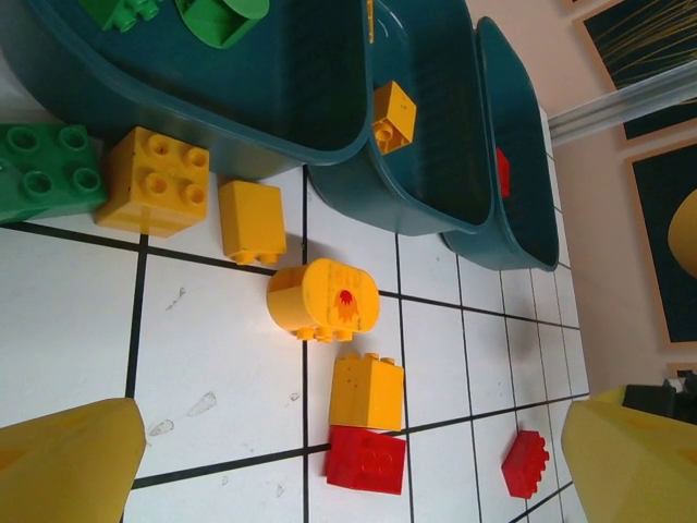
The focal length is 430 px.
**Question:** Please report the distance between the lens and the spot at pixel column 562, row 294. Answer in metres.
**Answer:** 0.654 m

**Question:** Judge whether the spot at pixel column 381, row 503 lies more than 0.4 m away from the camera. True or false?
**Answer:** false

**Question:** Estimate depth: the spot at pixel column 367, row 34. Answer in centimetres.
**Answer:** 24.1 cm

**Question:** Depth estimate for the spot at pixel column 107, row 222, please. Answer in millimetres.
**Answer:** 181 mm

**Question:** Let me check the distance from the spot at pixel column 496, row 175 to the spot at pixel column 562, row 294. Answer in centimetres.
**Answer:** 38.7 cm

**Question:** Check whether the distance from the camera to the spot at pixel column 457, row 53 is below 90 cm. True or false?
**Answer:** true

